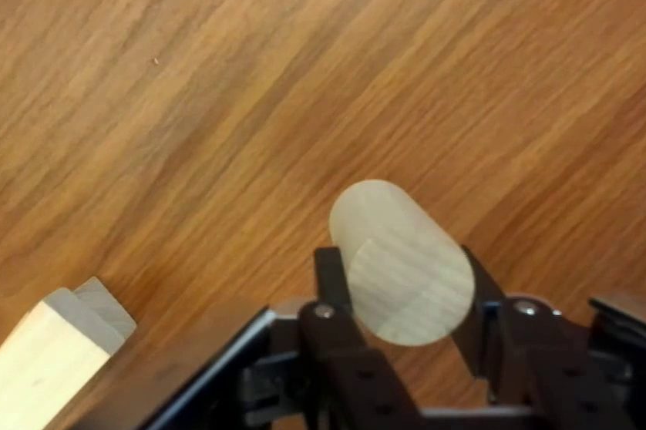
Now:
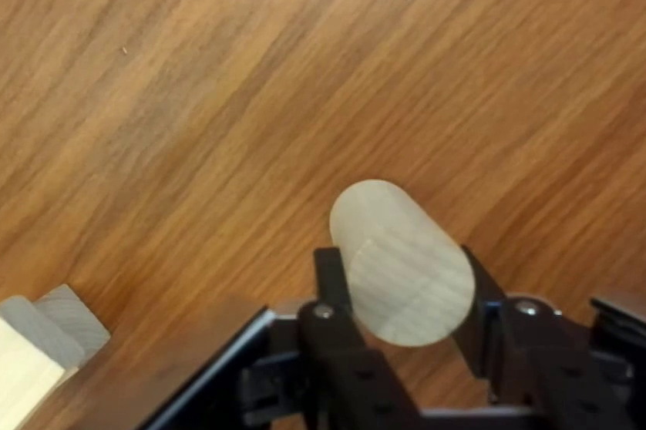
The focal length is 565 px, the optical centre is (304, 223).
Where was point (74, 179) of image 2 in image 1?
[105, 179]
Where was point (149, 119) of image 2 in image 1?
[178, 125]
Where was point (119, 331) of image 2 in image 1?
[144, 321]
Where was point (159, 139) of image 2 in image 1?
[187, 143]
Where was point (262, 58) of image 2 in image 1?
[284, 71]
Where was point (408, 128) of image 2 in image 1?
[416, 137]
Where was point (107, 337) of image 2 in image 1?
[134, 327]
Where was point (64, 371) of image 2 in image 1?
[107, 356]
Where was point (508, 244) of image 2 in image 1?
[504, 242]
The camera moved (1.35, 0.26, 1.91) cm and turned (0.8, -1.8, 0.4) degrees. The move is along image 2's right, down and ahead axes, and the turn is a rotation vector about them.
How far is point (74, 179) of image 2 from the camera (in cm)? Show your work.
In image 1: (105, 179)
Lens distortion: small
With the camera's turn undone = (105, 179) rotated by (-0.8, 1.8, -0.4) degrees = (125, 189)
Disparity in x = 125 − 74 = 51 px
Pixels from centre = 125 − 304 = -179 px
Depth = (focal length × move right − pixels from centre × move ahead) ÷ disparity = (565 × 1.35 − (-179) × 1.91) ÷ 51 = (762.75 − (-341.89)) ÷ 51 = 1104.64 ÷ 51 = 21.7 cm
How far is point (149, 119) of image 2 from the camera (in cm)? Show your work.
In image 1: (178, 125)
Lens distortion: small
With the camera's turn undone = (178, 125) rotated by (-0.8, 1.8, -0.4) degrees = (196, 135)
Disparity in x = 196 − 149 = 47 px
Pixels from centre = 196 − 304 = -108 px
Depth = (focal length × move right − pixels from centre × move ahead) ÷ disparity = (565 × 1.35 − (-108) × 1.91) ÷ 47 = (762.75 − (-206.28)) ÷ 47 = 969.03 ÷ 47 = 20.6 cm
